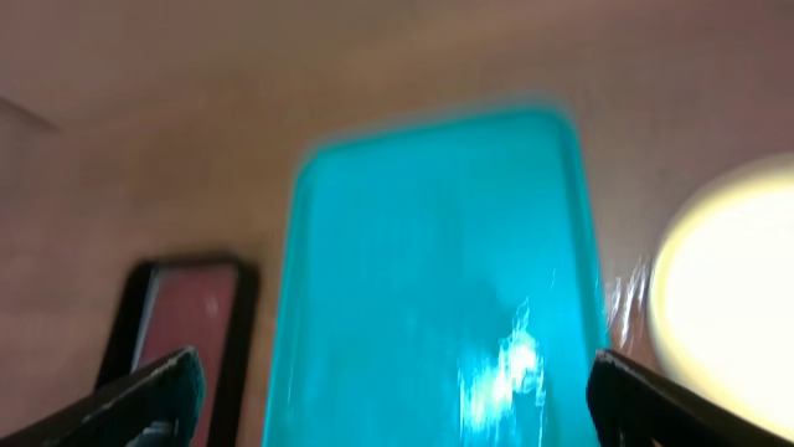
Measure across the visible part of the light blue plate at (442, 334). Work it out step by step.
Actual size ≈ 31.4 cm
Edges: (284, 276), (598, 276)
Apparent size = 598 − 284 = 314 px
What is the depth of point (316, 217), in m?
0.468
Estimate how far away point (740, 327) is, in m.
0.276
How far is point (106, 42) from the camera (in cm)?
60.6
